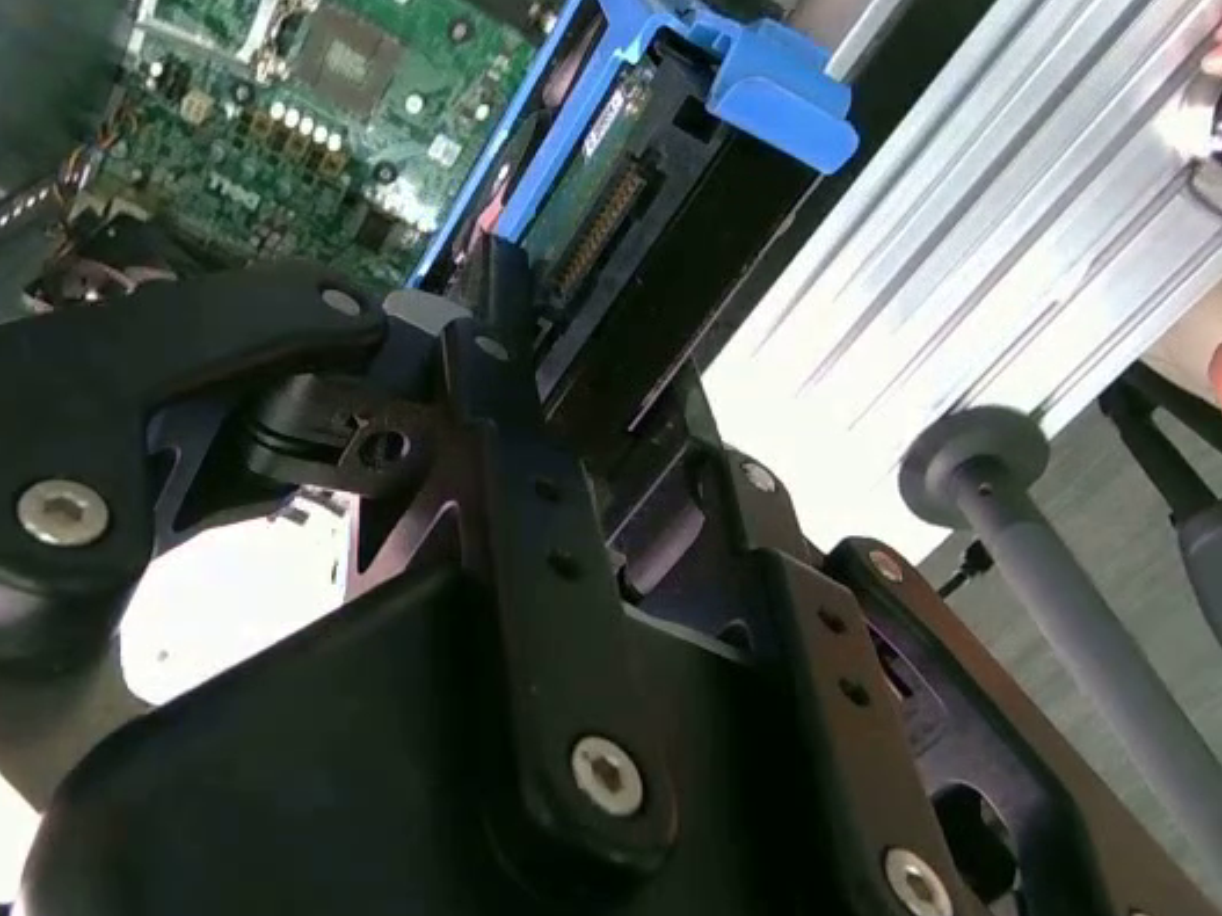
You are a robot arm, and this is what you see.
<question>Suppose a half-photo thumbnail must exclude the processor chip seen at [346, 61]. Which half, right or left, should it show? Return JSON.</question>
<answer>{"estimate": "right"}</answer>
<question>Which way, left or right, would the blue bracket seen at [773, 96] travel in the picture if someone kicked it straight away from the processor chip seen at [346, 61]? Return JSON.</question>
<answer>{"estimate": "right"}</answer>
